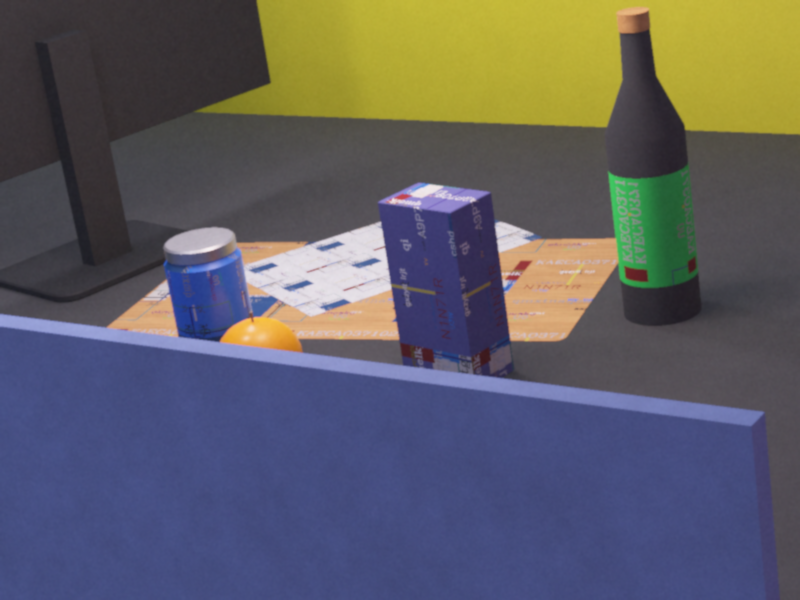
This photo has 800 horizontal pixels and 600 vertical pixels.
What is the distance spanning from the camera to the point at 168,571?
1434 millimetres

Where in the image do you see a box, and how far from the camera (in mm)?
[447,280], 1658 mm

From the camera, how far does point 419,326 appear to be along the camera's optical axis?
1.705 metres

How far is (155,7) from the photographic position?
7.212 ft

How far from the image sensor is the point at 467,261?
5.417 ft

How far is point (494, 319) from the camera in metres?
1.691

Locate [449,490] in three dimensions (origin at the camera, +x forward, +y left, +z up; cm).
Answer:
(123.6, -3.3, -12.8)

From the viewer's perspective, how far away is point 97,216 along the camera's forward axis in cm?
215.4

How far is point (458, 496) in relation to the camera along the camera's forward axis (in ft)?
4.048

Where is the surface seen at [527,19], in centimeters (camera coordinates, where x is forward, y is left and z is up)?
(244.1, -16.9, 37.3)

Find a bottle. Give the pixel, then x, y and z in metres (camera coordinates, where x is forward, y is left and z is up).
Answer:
(650, 188), at (1.725, -0.235, 0.105)

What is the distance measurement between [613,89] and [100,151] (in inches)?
27.17

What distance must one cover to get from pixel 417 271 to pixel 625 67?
27.4 centimetres

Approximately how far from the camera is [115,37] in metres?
2.164

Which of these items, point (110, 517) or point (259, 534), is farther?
point (110, 517)

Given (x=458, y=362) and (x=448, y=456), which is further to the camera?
(x=458, y=362)

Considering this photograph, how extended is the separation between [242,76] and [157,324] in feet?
1.496

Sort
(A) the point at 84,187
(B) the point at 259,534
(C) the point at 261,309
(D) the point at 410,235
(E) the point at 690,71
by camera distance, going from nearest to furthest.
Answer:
(B) the point at 259,534, (D) the point at 410,235, (C) the point at 261,309, (A) the point at 84,187, (E) the point at 690,71

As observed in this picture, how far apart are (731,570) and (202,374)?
41.5 centimetres
